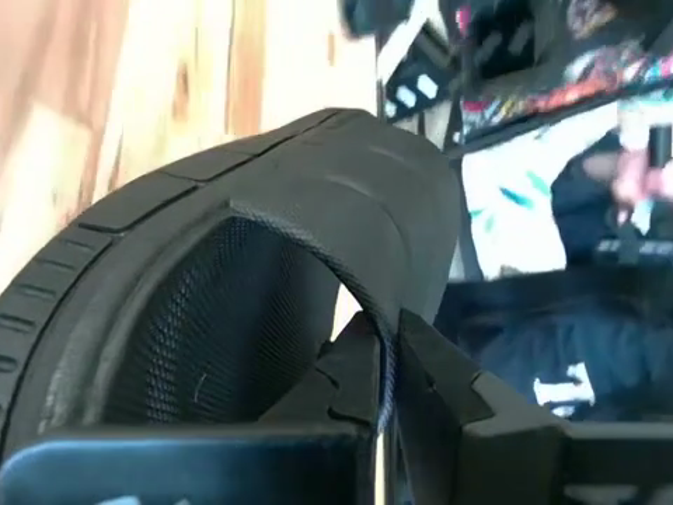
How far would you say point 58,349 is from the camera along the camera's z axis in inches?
2.97

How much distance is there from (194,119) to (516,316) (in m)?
0.741

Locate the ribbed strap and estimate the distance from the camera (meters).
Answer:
(306, 183), 0.109 meters

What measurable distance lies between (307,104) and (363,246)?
1.378ft

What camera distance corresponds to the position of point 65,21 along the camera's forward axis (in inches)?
12.25

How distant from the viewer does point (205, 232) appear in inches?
3.93

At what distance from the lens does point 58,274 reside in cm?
8.4

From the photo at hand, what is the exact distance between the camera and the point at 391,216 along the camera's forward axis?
11.5 cm

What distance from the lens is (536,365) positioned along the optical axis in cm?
82.9

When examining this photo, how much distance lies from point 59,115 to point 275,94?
20.8 cm

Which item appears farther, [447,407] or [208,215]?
[208,215]

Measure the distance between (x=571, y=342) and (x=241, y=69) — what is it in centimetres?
73.9

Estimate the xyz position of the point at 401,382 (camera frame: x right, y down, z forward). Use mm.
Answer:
(13, 25, 87)

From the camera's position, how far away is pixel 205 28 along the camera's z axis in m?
0.402

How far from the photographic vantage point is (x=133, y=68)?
0.343 m

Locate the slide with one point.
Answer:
(166,323)

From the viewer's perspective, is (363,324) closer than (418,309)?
Yes

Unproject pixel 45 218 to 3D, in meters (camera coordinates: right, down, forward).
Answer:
(-0.175, -0.021, 0.278)
